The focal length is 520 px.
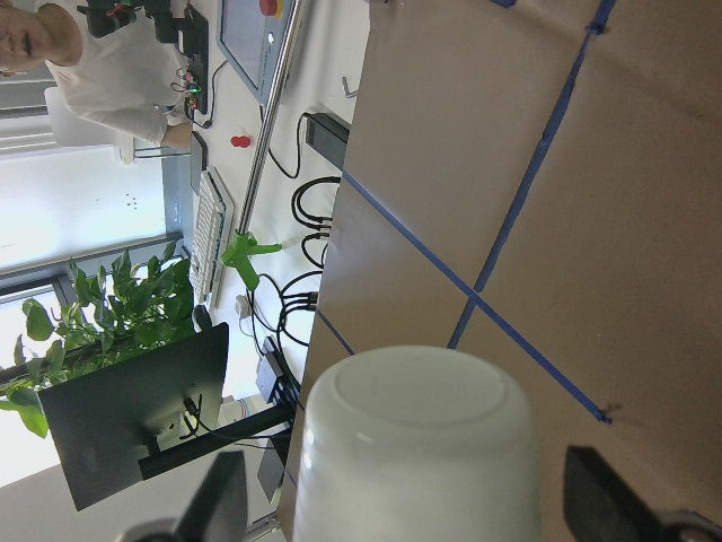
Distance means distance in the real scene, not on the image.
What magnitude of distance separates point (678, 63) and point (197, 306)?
1.393 metres

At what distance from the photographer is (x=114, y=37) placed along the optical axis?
1.292m

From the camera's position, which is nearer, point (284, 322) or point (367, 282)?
point (367, 282)

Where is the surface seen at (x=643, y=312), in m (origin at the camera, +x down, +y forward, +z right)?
(0.030, 0.380, 0.203)

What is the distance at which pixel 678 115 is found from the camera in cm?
32.8

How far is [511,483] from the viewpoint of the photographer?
12.9 cm

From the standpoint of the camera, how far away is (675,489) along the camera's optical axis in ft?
1.303

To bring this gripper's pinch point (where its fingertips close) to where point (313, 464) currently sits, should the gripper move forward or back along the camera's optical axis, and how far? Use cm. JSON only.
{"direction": "back", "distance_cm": 2.4}

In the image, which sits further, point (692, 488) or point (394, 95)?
point (394, 95)

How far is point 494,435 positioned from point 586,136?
1.037 feet

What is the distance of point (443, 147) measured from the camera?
0.499 m

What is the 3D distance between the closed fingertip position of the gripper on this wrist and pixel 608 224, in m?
0.295

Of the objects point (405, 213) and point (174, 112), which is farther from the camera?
point (174, 112)

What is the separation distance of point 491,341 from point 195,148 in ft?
3.115

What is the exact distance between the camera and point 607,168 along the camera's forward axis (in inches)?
14.74

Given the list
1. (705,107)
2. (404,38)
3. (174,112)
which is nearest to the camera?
(705,107)

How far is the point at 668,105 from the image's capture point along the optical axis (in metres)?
0.331

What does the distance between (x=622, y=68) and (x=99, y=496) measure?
1199 mm

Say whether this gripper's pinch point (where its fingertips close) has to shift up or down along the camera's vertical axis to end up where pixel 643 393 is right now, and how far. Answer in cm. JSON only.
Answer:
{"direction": "down", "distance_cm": 3.5}

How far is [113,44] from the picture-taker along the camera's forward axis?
4.275 ft

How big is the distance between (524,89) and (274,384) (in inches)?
35.34

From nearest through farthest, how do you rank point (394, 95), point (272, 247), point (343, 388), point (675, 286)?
point (343, 388) → point (675, 286) → point (394, 95) → point (272, 247)

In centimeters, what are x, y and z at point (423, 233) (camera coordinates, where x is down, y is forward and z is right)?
(-4.0, 55.3, 6.3)

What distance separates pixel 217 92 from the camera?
1.066m

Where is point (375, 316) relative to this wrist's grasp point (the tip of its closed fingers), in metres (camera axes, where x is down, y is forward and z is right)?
(0.001, 0.514, 0.003)

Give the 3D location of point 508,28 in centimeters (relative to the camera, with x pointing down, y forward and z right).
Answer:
(-18.9, 40.9, 11.3)

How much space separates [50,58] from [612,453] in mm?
1453
